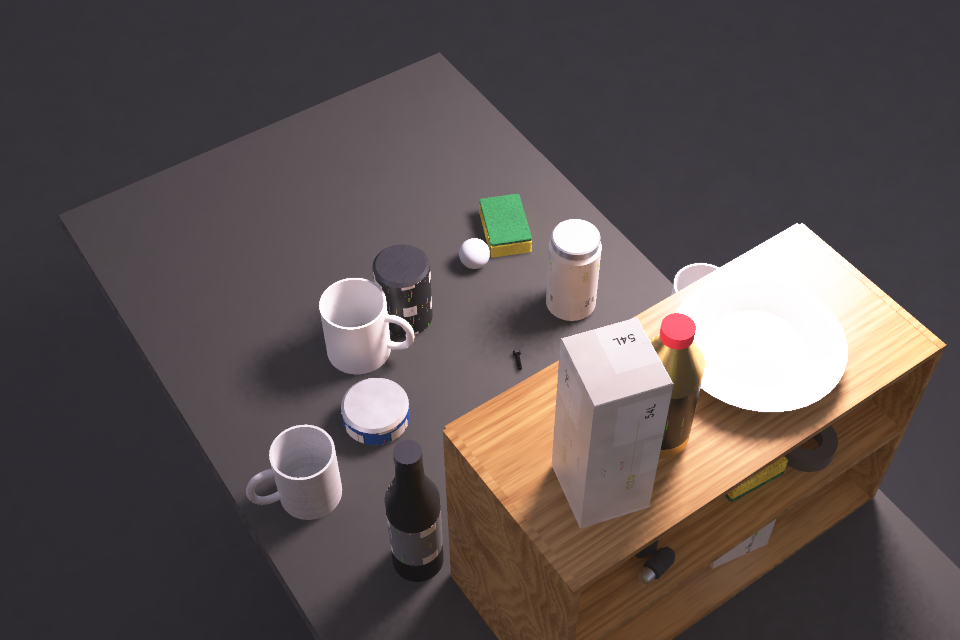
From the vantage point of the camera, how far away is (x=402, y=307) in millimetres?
1590

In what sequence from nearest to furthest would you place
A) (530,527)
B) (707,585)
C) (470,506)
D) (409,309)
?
(530,527) < (470,506) < (707,585) < (409,309)

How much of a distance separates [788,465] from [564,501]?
32.2cm

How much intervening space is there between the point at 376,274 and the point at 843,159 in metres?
1.661

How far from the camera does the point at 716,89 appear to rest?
3028 millimetres

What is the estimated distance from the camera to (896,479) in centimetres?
232.5

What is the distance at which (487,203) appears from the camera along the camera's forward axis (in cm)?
175.5

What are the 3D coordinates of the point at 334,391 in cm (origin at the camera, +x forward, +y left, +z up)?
(158.8, 18.9, -9.3)

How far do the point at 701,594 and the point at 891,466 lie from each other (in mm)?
1089

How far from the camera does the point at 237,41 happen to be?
3159mm

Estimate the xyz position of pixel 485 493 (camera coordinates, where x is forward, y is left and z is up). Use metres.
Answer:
(1.163, -0.005, -0.165)

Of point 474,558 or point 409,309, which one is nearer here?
point 474,558

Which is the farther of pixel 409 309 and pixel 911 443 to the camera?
pixel 911 443

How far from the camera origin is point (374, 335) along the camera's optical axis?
1.557 meters

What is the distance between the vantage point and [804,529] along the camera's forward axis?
1447 mm

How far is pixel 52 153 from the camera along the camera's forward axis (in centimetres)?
290.3

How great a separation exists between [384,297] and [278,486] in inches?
11.06
